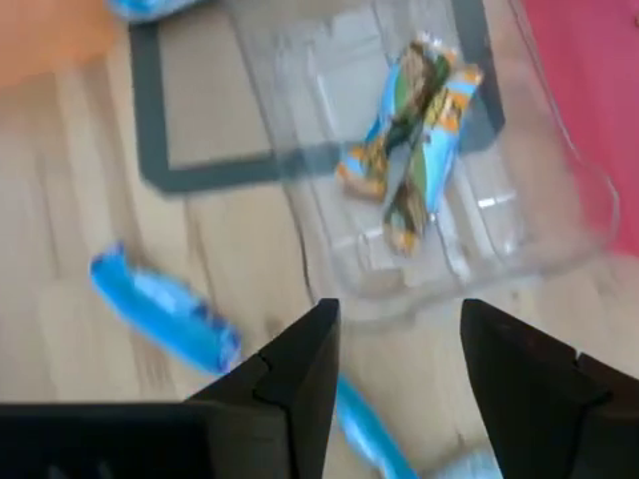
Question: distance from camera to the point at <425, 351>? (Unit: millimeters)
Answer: 314 mm

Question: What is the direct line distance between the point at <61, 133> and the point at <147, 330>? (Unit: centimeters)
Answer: 18.6 cm

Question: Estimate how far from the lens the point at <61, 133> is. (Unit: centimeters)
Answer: 37.6 cm

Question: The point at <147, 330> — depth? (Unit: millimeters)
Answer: 322 mm

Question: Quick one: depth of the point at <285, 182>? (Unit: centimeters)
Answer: 34.4 cm

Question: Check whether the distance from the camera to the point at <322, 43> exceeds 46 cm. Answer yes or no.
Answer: no

